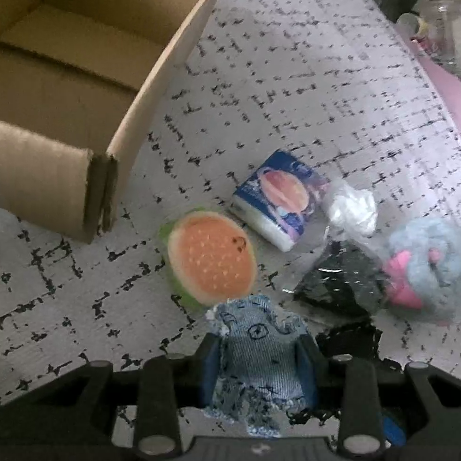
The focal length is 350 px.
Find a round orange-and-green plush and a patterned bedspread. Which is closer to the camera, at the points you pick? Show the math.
Round orange-and-green plush: at (212, 258), depth: about 19.3 cm
Patterned bedspread: at (29, 284), depth: about 16.2 cm
Compare the depths: 16.2 < 19.3
Closer: patterned bedspread
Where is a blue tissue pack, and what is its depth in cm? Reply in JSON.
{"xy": [278, 197], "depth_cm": 22.7}
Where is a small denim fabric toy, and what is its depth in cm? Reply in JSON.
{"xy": [259, 359], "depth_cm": 12.7}
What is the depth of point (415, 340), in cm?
29.6
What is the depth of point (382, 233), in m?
0.311
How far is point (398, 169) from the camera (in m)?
0.365
